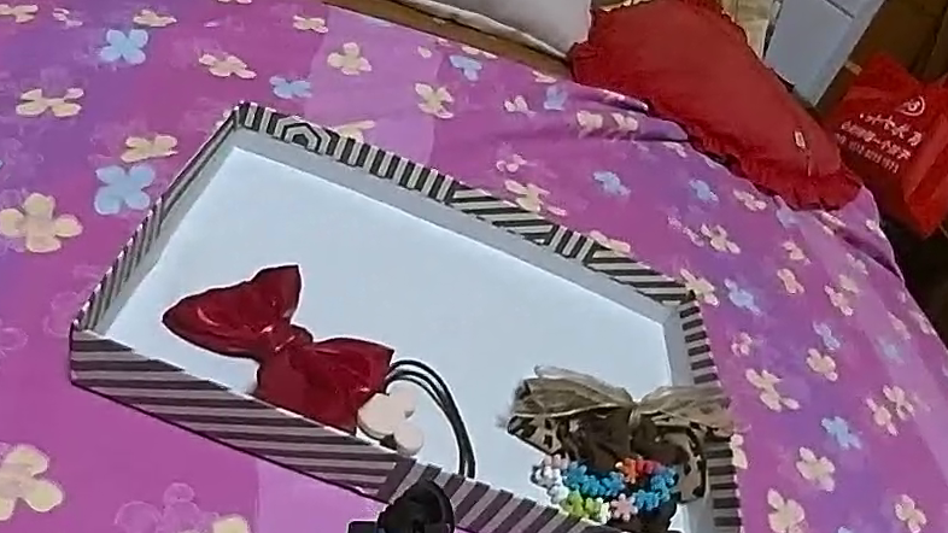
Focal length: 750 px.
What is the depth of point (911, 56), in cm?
121.8
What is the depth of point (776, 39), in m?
1.24
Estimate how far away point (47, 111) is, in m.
0.43
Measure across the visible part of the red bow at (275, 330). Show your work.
True size ≈ 9.2 cm
Edge pixels: (219, 288), (367, 400)
Apparent size = √((367 - 219)² + (400 - 288)²) = 186 px
